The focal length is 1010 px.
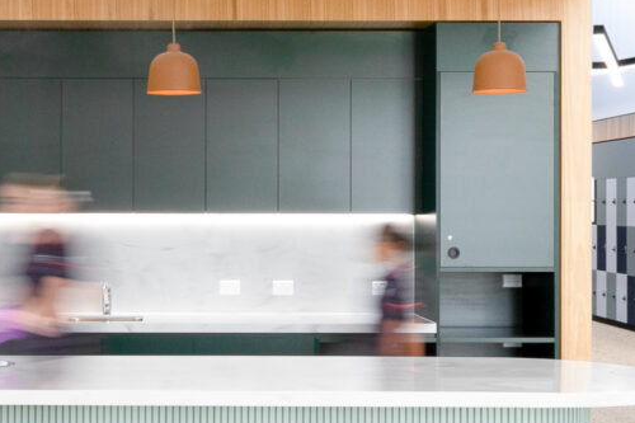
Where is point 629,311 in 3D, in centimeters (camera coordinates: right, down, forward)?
(401, 132, 1362)

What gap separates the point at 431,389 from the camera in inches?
132

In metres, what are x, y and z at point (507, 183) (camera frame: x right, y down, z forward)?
(1.03, -0.15, 5.74)

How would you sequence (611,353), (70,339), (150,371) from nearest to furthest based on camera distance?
(150,371) → (70,339) → (611,353)

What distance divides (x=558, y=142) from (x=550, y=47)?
52cm

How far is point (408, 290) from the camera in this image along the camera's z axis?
5.55 meters

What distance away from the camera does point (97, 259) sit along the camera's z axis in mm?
5986

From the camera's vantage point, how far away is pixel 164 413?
11.7ft

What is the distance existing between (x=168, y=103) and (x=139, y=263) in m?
0.98

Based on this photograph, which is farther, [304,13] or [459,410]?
[304,13]

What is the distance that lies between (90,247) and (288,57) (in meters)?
1.62

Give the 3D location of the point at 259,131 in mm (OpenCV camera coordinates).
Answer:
(-336, -460, 5865)

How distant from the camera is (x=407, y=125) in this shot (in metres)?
5.95

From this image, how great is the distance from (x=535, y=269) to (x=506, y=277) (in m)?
0.38

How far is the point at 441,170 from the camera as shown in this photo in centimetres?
569

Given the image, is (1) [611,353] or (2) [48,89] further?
(1) [611,353]

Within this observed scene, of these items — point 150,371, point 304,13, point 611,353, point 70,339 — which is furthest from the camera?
point 611,353

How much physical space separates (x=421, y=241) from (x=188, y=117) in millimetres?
1524

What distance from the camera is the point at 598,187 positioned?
1459 centimetres

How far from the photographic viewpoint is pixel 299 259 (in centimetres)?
614

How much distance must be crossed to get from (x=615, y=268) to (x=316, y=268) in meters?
8.78

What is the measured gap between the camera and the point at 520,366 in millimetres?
3978
